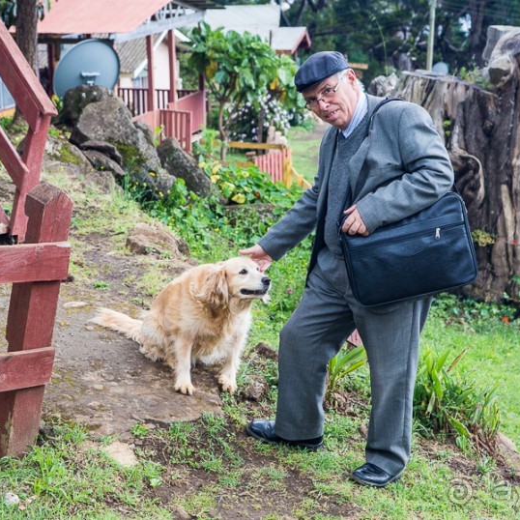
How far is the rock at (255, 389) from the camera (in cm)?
497.7
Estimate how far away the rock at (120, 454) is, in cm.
390.4
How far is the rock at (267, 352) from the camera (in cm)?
570.3
